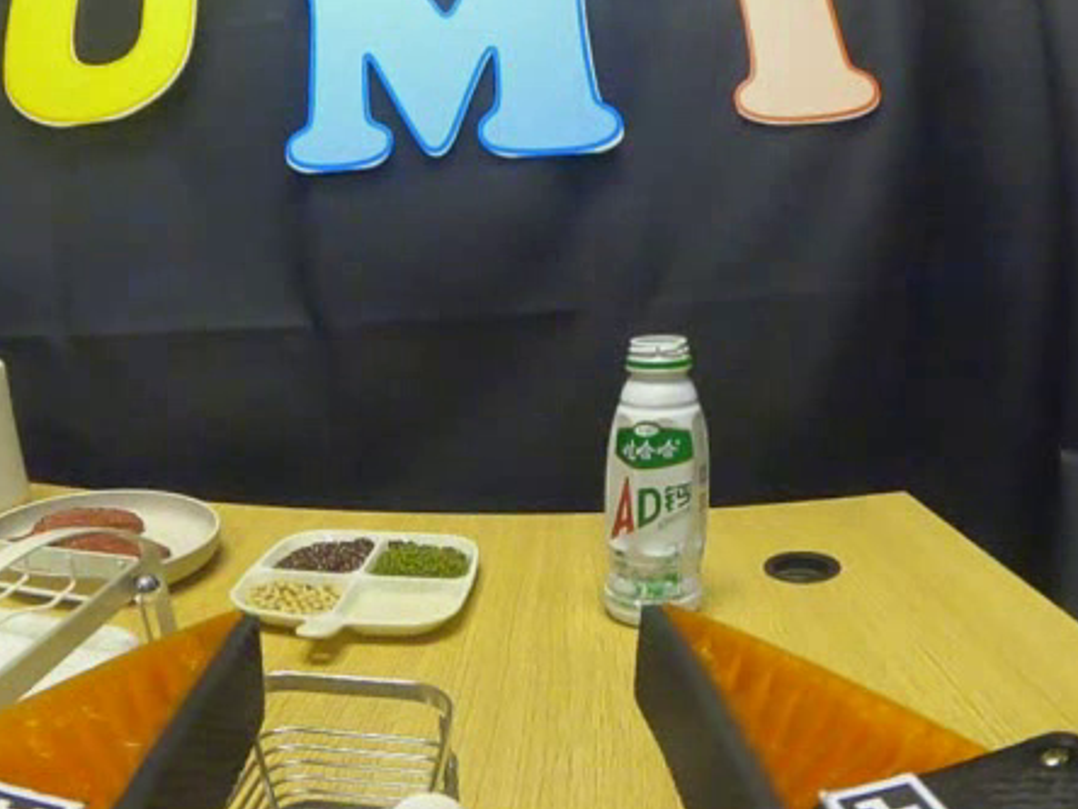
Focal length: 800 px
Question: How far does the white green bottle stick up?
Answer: about 0.194 metres

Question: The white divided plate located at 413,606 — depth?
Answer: about 0.464 metres

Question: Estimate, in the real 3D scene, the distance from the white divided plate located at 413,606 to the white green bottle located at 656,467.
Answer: about 0.180 metres

